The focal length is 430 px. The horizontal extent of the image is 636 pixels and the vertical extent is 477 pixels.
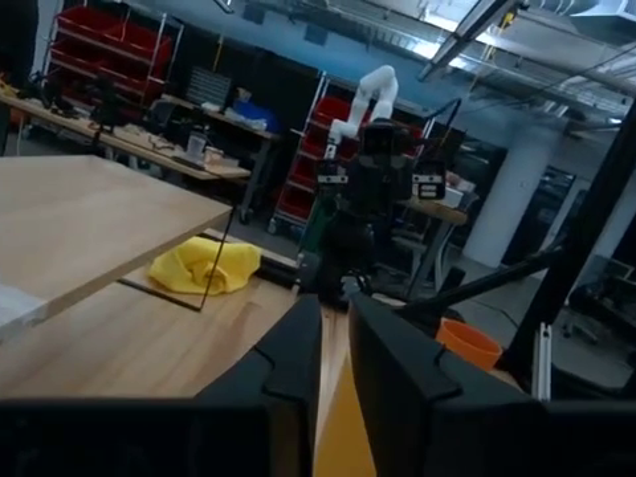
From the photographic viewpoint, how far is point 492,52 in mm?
4181

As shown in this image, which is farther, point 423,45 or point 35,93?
point 423,45

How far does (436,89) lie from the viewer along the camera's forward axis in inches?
171.10

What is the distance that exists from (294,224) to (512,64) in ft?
8.461

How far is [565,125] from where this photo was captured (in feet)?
14.123

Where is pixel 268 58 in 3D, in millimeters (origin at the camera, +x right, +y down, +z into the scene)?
(-451, -1617, 3856)

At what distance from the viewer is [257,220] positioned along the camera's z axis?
12.604 ft

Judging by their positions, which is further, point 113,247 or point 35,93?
point 35,93

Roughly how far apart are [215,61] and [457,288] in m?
3.877

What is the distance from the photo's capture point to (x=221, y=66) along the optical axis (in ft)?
12.774

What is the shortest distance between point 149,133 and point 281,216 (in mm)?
1668

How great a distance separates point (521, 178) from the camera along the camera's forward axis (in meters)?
4.414

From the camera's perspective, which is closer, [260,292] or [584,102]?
[260,292]

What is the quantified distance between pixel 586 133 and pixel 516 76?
2.967 feet

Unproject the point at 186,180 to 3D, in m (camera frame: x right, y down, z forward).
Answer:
(-0.690, -0.301, 2.216)

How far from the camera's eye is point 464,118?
173.84 inches

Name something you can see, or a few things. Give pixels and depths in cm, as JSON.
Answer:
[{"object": "orange-red cup", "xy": [468, 343], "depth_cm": 53.1}]

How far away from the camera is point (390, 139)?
24.02 inches
